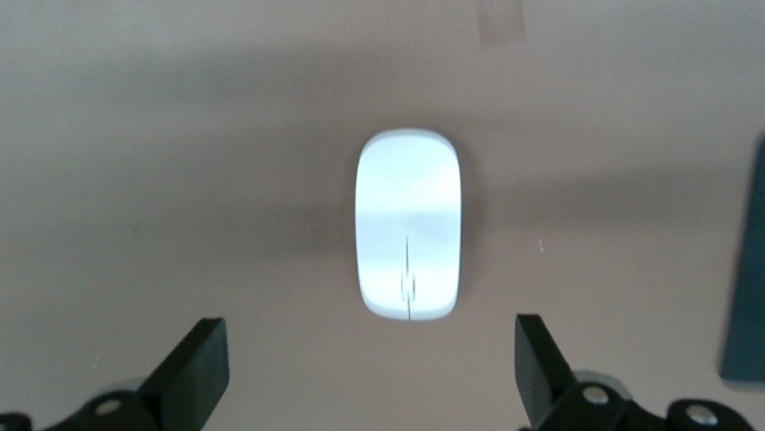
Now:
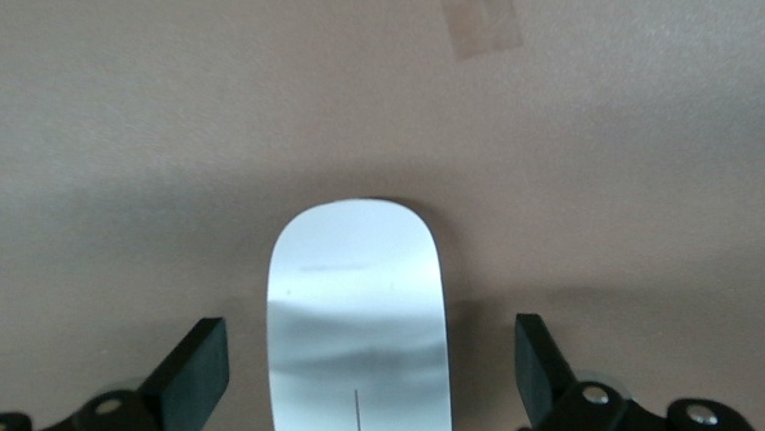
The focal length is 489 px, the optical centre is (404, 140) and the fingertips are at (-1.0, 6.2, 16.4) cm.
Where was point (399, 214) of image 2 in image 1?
[441, 146]
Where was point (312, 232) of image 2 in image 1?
[383, 156]
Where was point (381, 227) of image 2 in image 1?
[427, 156]
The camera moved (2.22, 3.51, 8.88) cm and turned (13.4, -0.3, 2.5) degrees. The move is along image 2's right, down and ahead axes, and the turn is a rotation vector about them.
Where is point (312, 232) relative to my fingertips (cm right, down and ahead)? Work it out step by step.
Same point in image 1: (383, 156)
Lens distortion: small
Without the rotation = (383, 156) rotated by (-13.4, 0.3, -2.5) degrees = (388, 274)
Parallax in x = 388 − 312 = 76 px
Pixels from centre = 388 − 404 = -16 px
Depth = (focal length × move right − pixels from centre × move ahead) ÷ parallax = (489 × 2.22 − (-16) × 8.88) ÷ 76 = (1085.58 − (-142.08)) ÷ 76 = 1227.66 ÷ 76 = 16.2 cm
Right of the camera = (x − centre x) × depth ÷ focal length = (312 − 404) × 16.2 ÷ 489 = -3.0 cm
Down from the camera = (y − centre y) × depth ÷ focal length = (232 − 140) × 16.2 ÷ 489 = 3.0 cm
From the fingertips = (right, down, depth) − fingertips = (-3.0, 3.0, 16.2) − (-1.0, 6.2, 16.4) = (-2.0, -3.2, -0.2) cm
Would closing now pinch that exact spot? no
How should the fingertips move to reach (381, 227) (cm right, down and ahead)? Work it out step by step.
Same point in image 1: (427, 156)
Lens distortion: small
Without the rotation = (427, 156) rotated by (-13.4, 0.3, -2.5) degrees = (434, 272)
Parallax in x = 434 − 381 = 53 px
Pixels from centre = 434 − 404 = 30 px
Depth = (focal length × move right − pixels from centre × move ahead) ÷ parallax = (489 × 2.22 − 30 × 8.88) ÷ 53 = (1085.58 − 266.4) ÷ 53 = 819.18 ÷ 53 = 15.5 cm
Right of the camera = (x − centre x) × depth ÷ focal length = (381 − 404) × 15.5 ÷ 489 = -0.7 cm
Down from the camera = (y − centre y) × depth ÷ focal length = (227 − 140) × 15.5 ÷ 489 = 2.8 cm
From the fingertips = (right, down, depth) − fingertips = (-0.7, 2.8, 15.5) − (-1.0, 6.2, 16.4) = (0.3, -3.4, -0.9) cm
Would closing now pinch that exact spot? no
